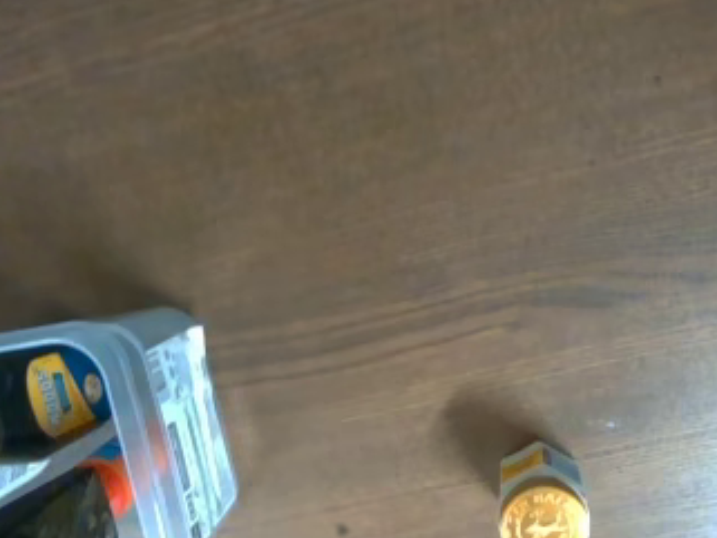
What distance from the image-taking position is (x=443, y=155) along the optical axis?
34.8 centimetres

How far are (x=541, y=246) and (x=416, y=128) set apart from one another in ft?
0.274

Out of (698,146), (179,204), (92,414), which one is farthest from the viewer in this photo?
(179,204)

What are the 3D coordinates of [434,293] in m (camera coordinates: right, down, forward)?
(0.039, 0.012, 0.358)

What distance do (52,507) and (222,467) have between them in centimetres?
29.9

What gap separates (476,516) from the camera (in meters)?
0.369

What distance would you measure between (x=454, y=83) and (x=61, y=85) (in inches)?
7.75

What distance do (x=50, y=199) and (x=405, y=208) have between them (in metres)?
0.182

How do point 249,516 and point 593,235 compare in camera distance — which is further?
point 249,516

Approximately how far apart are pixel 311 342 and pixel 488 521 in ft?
0.420

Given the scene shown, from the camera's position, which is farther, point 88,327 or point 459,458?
point 459,458

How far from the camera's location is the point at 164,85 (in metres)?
0.371

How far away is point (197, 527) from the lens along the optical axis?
335 millimetres

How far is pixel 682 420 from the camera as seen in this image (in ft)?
1.121

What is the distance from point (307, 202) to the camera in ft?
1.195

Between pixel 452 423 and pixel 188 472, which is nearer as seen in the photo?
pixel 188 472

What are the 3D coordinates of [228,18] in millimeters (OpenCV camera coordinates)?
(-62, -122, 361)

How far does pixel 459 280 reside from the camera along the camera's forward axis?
1.163ft

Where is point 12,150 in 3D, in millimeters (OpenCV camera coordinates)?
(-173, -60, 391)

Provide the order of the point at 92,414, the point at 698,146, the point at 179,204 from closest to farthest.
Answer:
1. the point at 698,146
2. the point at 92,414
3. the point at 179,204

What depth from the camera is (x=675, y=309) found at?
335 millimetres

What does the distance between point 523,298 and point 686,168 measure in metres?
0.100

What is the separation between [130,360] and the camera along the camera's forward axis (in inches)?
11.59
